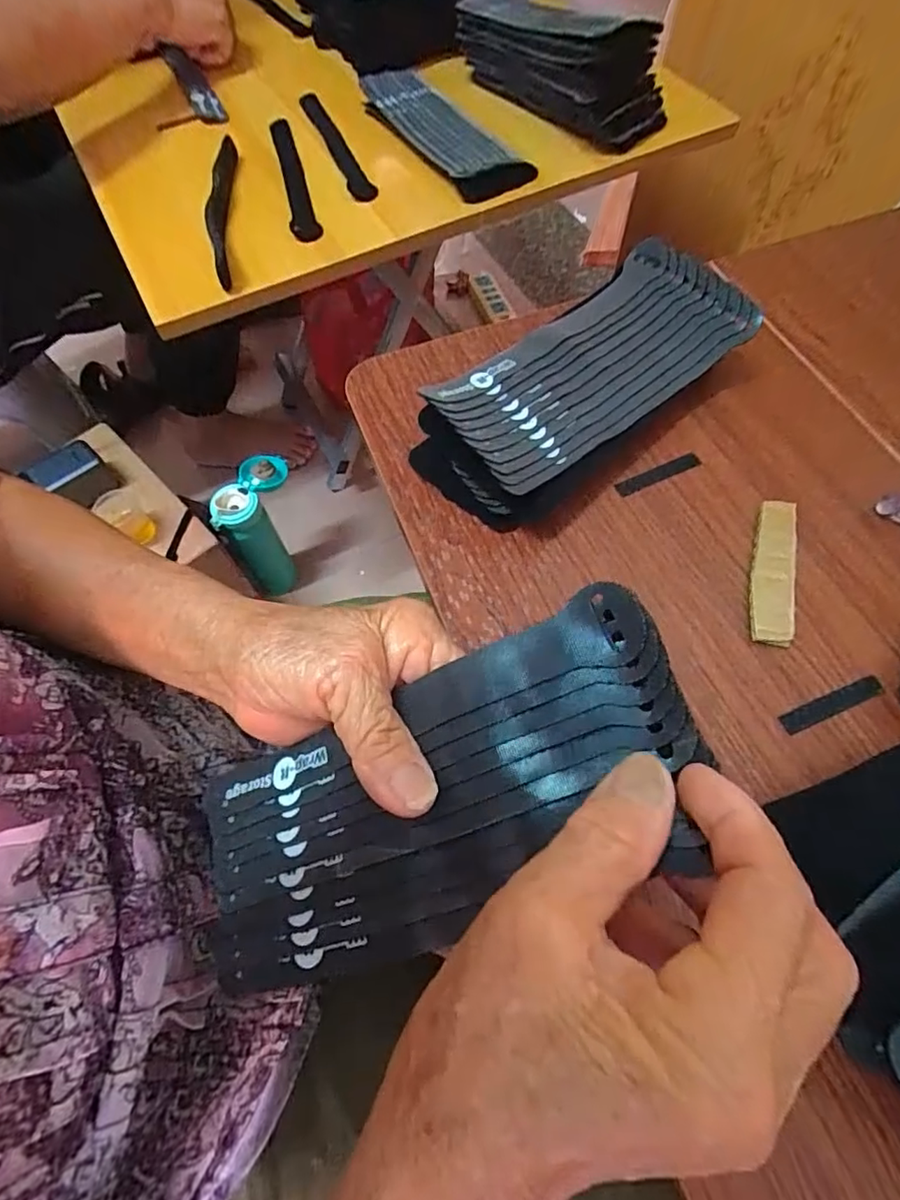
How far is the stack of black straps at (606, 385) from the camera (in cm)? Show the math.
Edges: (440, 489), (706, 263)
True size ≈ 20.5 cm
Apparent size = sqrt((706 - 440)^2 + (489 - 263)^2) = 349 px
Focal length ≈ 560 px
Distance = focal length * true size / apparent size = 560 * 20.5 / 349 = 32.9 cm
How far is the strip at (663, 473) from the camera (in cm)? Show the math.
Edges: (616, 492), (698, 457)
True size ≈ 5.2 cm
Apparent size = sqrt((698 - 616)^2 + (492 - 457)^2) = 89 px
Distance = focal length * true size / apparent size = 560 * 5.2 / 89 = 32.7 cm
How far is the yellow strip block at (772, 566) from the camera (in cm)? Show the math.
Edges: (774, 500), (772, 646)
True size ≈ 7.7 cm
Apparent size = sqrt((774 - 772)^2 + (646 - 500)^2) = 146 px
Distance = focal length * true size / apparent size = 560 * 7.7 / 146 = 29.5 cm
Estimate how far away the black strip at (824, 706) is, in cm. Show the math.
Edges: (782, 726), (880, 683)
True size ≈ 5.1 cm
Apparent size = sqrt((880 - 782)^2 + (726 - 683)^2) = 107 px
Distance = focal length * true size / apparent size = 560 * 5.1 / 107 = 26.7 cm
